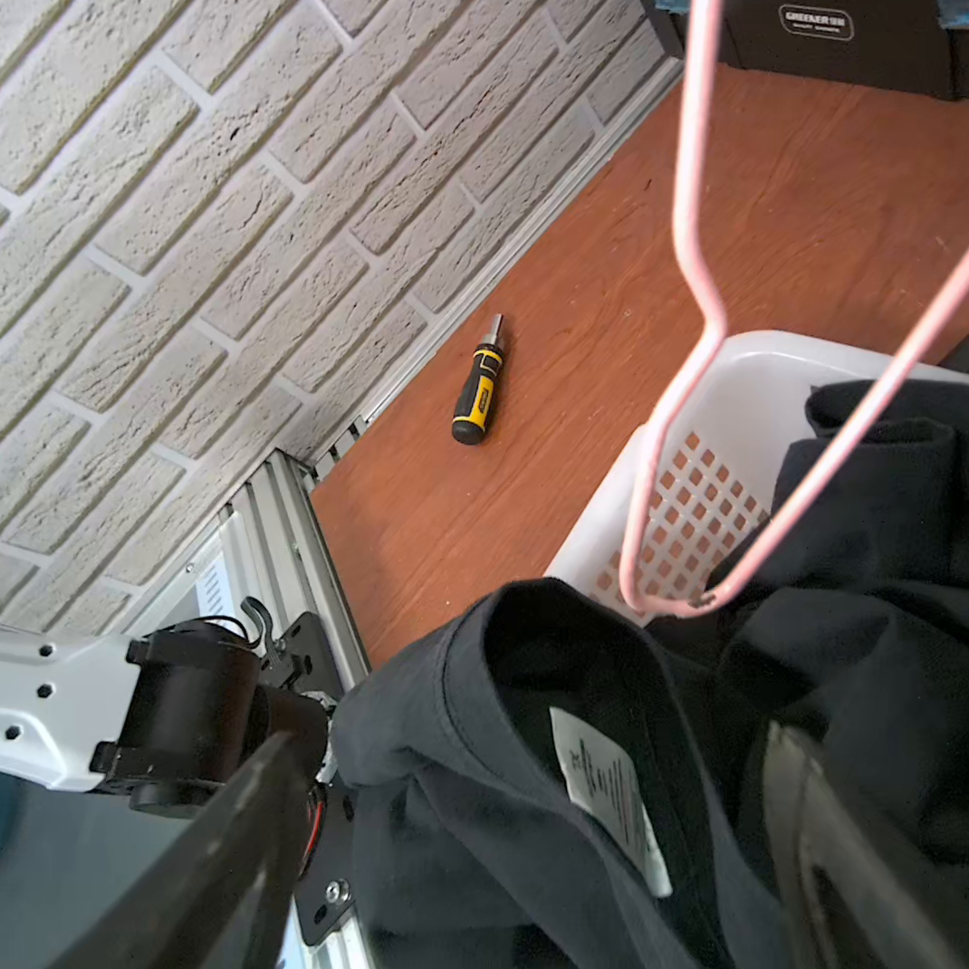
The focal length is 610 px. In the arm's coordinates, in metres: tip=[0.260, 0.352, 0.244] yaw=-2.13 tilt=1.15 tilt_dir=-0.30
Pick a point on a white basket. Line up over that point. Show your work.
White basket: at (742, 421)
Going straight down, the gripper lands at: (715, 817)
Offset right in the image ≈ 0.016 m
Offset up in the image ≈ 0.153 m
Image right, in the arm's axes = (cos(yaw), sin(yaw)) = (cos(-2.13), sin(-2.13)) = (-0.531, -0.848)
Image up, in the arm's axes = (-sin(yaw), cos(yaw)) = (0.848, -0.531)
Move = offset right × image right + offset up × image up = 0.016 × (-0.531, -0.848) + 0.153 × (0.848, -0.531) = (0.121, -0.095) m
Target = tip + move = (0.260, 0.352) + (0.121, -0.095) = (0.381, 0.257) m
Length of the move = √(0.121² + (-0.095)²) = 0.154 m
Already lined up (within 0.02 m)? 0.154 ≥ 0.02, so no
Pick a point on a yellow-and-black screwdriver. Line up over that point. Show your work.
Yellow-and-black screwdriver: at (475, 402)
Going straight down, the gripper lands at: (715, 817)
Offset right in the image ≈ -0.188 m
Offset up in the image ≈ 0.280 m
Image right, in the arm's axes = (cos(yaw), sin(yaw)) = (cos(-2.13), sin(-2.13)) = (-0.531, -0.848)
Image up, in the arm's axes = (-sin(yaw), cos(yaw)) = (0.848, -0.531)
Move = offset right × image right + offset up × image up = -0.188 × (-0.531, -0.848) + 0.280 × (0.848, -0.531) = (0.337, 0.011) m
Target = tip + move = (0.260, 0.352) + (0.337, 0.011) = (0.597, 0.363) m
Length of the move = √(0.337² + 0.011²) = 0.337 m
Already lined up (within 0.02 m)? 0.337 ≥ 0.02, so no
